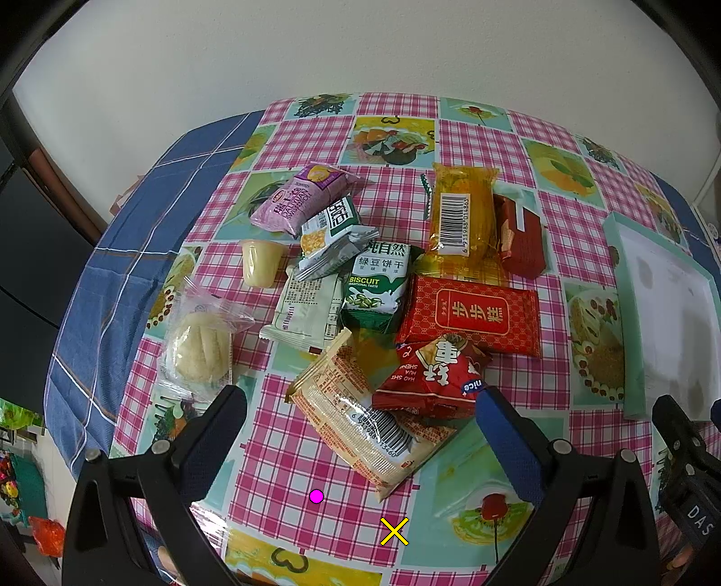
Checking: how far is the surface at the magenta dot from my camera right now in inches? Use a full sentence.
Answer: Measured from the camera, the surface at the magenta dot is 6.0 inches away.
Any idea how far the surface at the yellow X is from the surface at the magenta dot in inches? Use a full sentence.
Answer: Taking depth into account, the surface at the yellow X and the surface at the magenta dot are 2.3 inches apart.
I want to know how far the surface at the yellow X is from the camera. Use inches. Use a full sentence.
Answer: The range from the camera to the surface at the yellow X is 5.3 inches.
